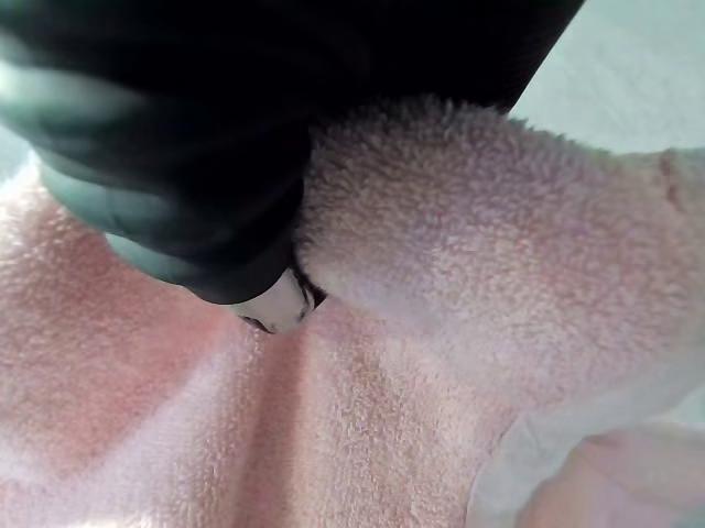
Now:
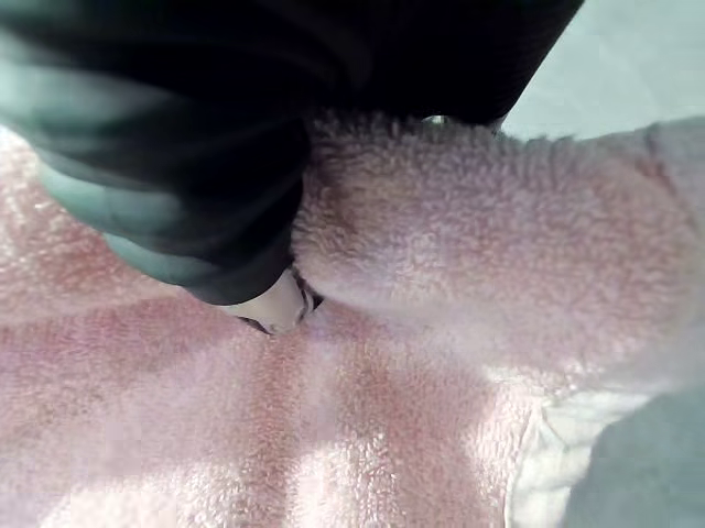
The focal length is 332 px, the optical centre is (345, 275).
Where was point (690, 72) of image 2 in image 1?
out of view
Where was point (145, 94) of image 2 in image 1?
on the gripper
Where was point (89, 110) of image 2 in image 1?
on the gripper
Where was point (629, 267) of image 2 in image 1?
moved
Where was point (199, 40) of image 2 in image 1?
on the gripper
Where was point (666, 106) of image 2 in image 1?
out of view
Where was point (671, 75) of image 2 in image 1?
out of view
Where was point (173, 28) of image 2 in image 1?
on the gripper
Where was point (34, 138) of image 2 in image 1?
on the gripper
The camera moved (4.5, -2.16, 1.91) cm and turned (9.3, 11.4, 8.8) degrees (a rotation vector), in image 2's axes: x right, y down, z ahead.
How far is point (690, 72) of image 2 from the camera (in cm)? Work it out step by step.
In image 1: out of view, so can't triangulate
Depth ≈ 26.3 cm
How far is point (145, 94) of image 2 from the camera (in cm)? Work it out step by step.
In image 1: it moves with the camera, so can't triangulate
Depth ≈ 4.0 cm
